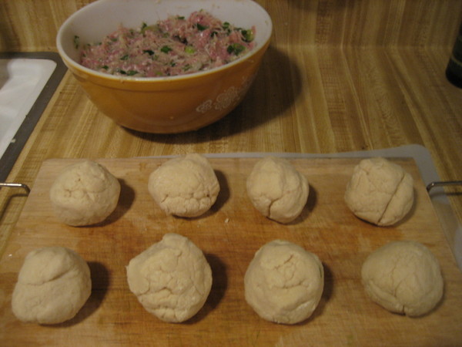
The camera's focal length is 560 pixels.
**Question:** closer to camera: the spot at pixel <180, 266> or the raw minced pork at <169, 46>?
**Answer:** the spot at pixel <180, 266>

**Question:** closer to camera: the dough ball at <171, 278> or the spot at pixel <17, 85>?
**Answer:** the dough ball at <171, 278>

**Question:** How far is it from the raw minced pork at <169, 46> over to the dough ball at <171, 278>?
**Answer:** around 290 millimetres

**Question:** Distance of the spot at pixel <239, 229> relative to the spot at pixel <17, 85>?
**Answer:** around 425 millimetres

